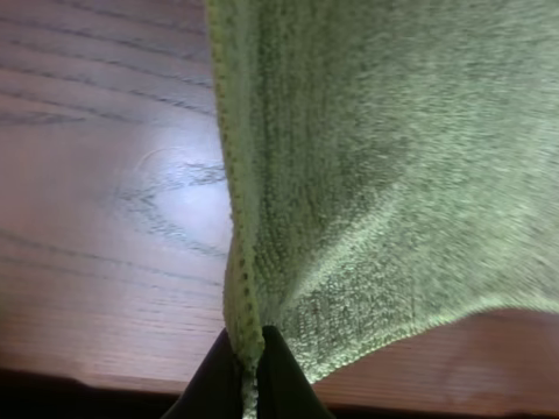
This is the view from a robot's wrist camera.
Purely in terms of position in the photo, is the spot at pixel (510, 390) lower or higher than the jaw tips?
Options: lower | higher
lower
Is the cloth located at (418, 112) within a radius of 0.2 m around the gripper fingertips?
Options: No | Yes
Yes
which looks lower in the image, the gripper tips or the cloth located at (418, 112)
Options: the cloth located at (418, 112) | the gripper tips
the gripper tips
